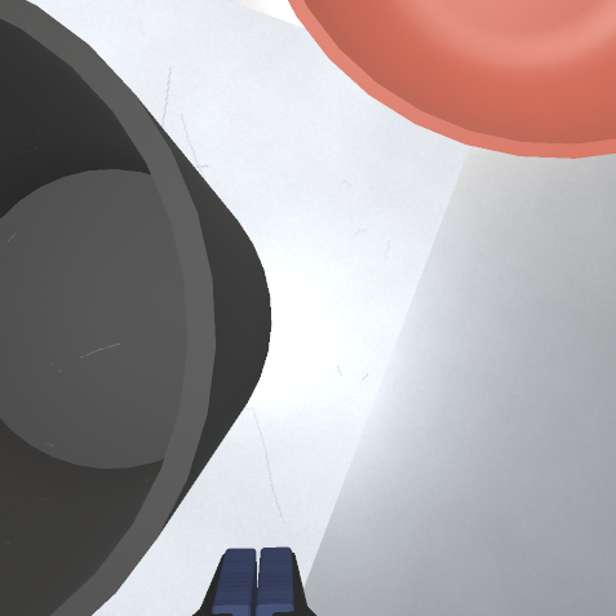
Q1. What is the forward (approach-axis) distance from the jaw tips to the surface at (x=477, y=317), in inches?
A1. 0.3 in

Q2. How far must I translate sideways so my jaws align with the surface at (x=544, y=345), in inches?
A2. right: 2.9 in

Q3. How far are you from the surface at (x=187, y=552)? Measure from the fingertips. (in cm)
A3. 2.2 cm

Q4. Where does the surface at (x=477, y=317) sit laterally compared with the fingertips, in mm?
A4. right: 56 mm

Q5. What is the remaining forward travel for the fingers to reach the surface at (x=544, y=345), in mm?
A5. 7 mm

